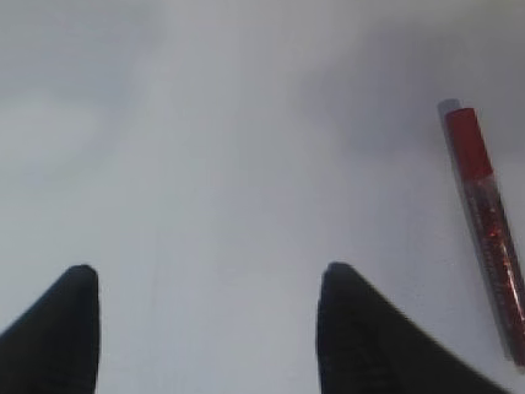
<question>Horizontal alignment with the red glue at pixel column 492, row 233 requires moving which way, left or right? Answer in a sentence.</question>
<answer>The lateral correction needed for the red glue at pixel column 492, row 233 is to the right.</answer>
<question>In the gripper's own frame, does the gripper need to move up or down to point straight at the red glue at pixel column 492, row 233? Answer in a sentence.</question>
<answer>In gripper coordinates, pointing straight at the red glue at pixel column 492, row 233 requires the gripper to move down.</answer>
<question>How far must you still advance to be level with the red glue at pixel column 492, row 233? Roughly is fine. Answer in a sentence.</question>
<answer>For the fingertips to be even with the red glue at pixel column 492, row 233, the arm must advance 15cm.</answer>
